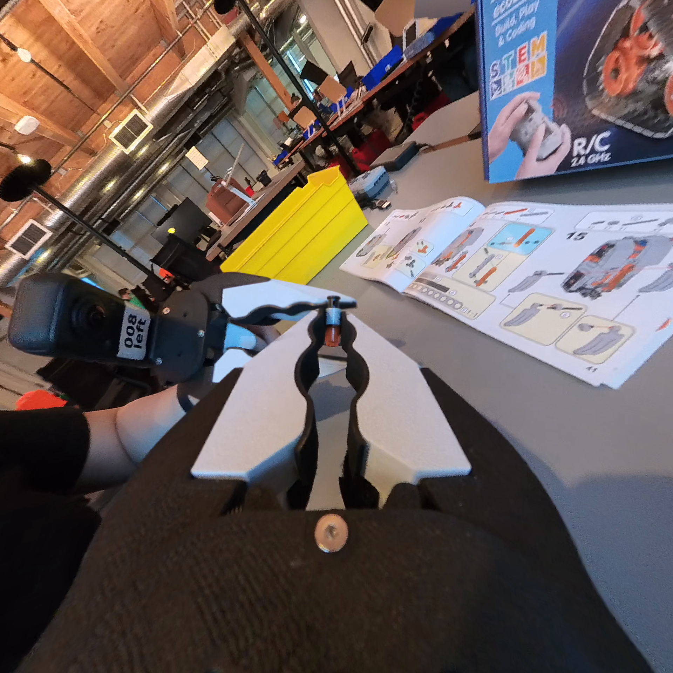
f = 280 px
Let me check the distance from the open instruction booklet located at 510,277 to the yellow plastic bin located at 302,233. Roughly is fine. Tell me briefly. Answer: Estimated: 33 cm.
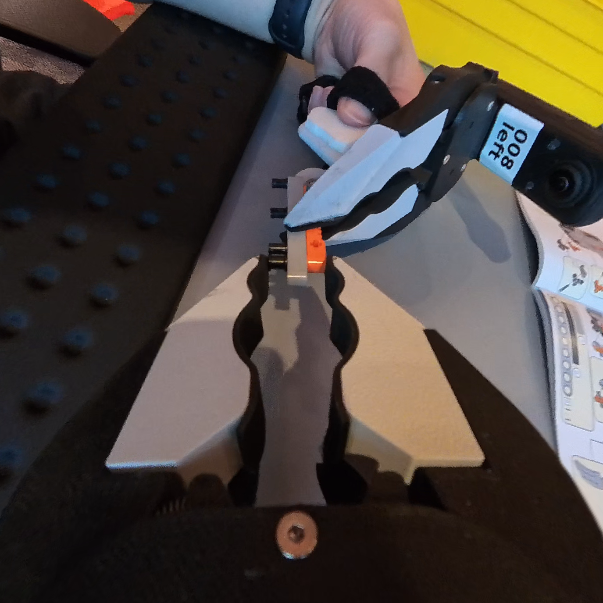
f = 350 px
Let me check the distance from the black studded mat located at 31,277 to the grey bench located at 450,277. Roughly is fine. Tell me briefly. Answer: Estimated: 24 cm.
